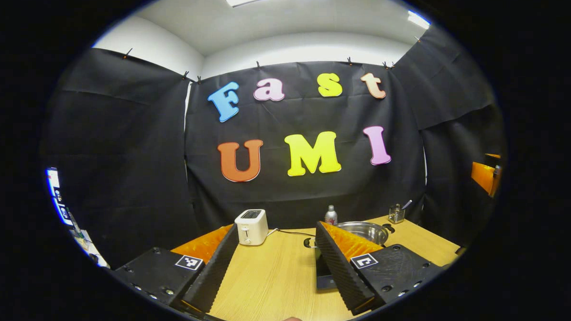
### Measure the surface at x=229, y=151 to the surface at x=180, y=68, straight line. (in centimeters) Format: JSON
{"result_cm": 159.9}

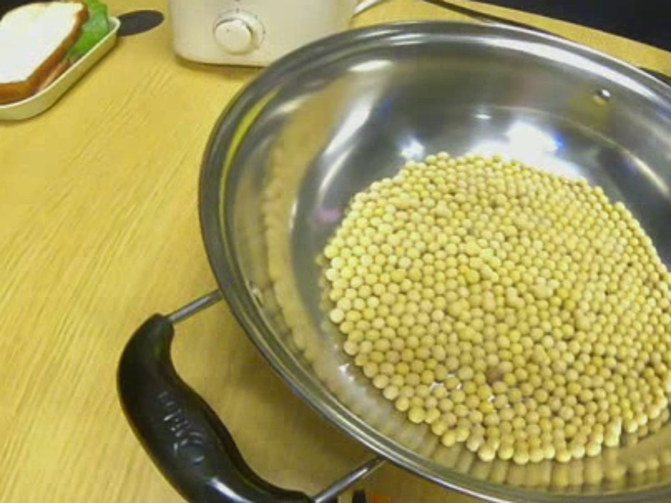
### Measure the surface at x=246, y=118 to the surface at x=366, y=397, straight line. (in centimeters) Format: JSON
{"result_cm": 13.4}

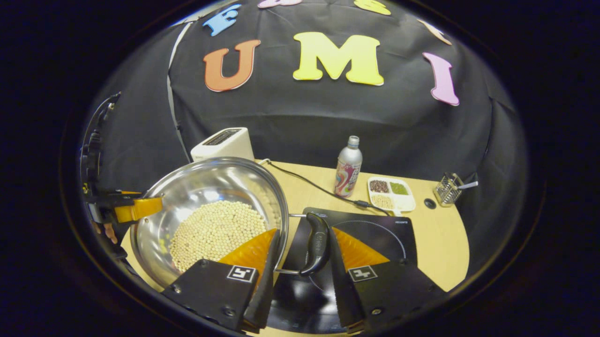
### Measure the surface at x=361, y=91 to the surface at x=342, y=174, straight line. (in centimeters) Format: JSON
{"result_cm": 38.6}

